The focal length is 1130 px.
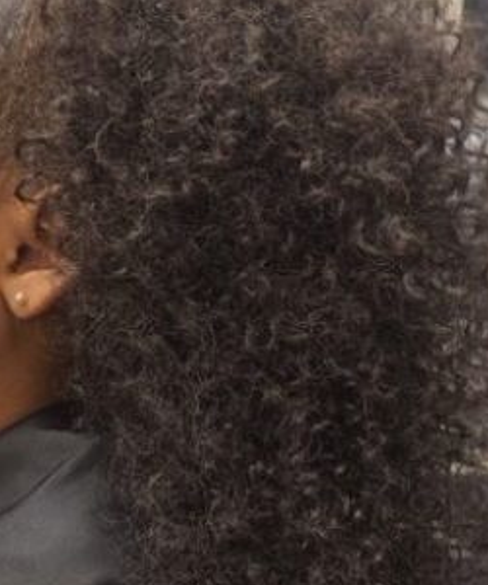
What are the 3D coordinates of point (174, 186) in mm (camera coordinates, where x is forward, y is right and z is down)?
(590, -36, -55)

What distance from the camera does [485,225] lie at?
2.12ft

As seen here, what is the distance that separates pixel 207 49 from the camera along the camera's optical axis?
591 millimetres

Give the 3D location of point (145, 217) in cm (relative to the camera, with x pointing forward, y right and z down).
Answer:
(59, -5, -4)

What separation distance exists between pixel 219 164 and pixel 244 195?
2 cm

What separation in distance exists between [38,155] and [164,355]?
0.13 meters

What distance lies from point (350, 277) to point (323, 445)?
0.31ft

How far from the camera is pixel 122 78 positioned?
605 millimetres

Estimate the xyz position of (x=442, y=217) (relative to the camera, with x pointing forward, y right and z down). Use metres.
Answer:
(0.62, 0.11, -0.04)

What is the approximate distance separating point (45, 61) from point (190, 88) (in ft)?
0.31

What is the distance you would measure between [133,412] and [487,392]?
21 centimetres

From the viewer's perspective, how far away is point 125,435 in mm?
636

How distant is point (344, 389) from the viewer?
612mm

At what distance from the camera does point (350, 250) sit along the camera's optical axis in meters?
0.59

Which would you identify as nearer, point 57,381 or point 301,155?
point 301,155

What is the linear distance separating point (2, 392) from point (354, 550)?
0.24 m

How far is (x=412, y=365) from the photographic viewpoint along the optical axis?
620 mm

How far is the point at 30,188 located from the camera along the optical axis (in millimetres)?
629

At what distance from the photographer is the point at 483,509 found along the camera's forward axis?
0.72 metres
